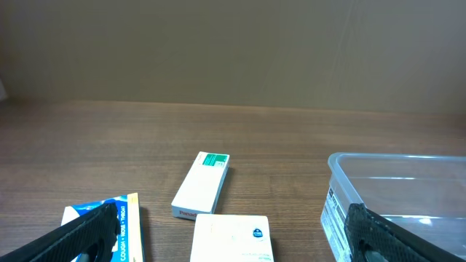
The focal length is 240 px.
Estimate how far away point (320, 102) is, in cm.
62.5
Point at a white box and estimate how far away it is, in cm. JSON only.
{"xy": [196, 197], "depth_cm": 30.1}
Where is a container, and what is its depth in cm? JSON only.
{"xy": [408, 186], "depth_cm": 29.8}
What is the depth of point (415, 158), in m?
0.28
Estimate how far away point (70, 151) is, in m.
0.41
